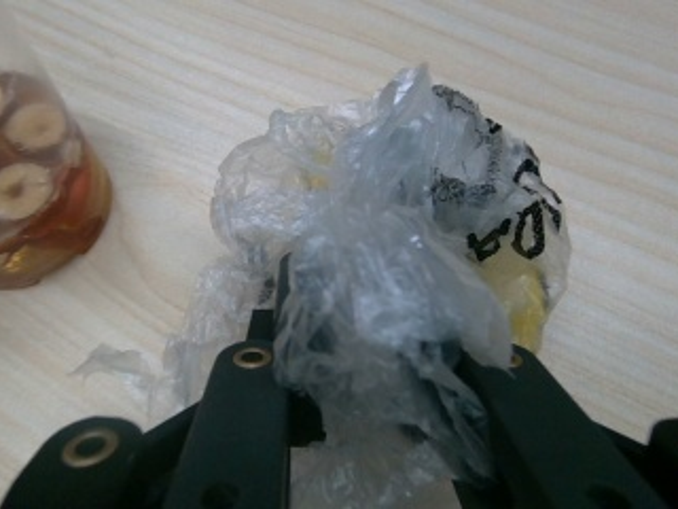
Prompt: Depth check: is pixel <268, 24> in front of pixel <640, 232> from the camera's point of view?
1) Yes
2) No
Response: 2

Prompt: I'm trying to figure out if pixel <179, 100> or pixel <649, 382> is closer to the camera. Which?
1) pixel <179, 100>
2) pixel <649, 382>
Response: 2

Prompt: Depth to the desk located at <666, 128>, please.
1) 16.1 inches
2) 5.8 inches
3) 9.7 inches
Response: 2

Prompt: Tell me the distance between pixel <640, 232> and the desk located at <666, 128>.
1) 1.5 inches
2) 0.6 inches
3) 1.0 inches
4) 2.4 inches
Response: 1

